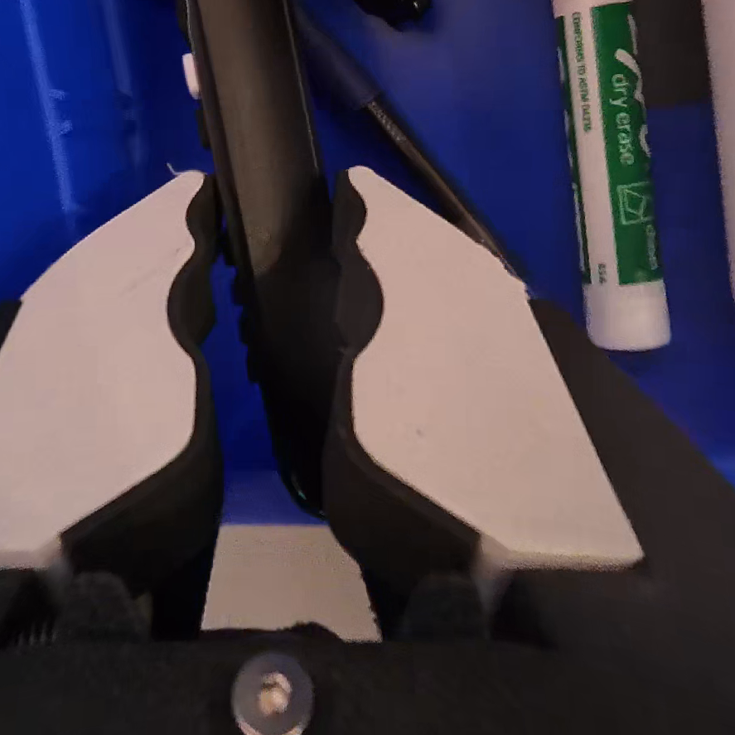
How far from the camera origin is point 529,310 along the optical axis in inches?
3.75

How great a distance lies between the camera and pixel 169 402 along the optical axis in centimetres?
7.7

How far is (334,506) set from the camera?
0.083 meters

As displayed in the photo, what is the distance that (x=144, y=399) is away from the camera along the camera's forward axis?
77 millimetres

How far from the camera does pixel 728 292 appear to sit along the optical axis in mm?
177

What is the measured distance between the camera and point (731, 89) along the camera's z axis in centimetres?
12.4

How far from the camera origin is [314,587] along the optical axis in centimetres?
23.6

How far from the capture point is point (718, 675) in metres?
0.064

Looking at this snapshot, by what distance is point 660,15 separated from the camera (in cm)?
15.7
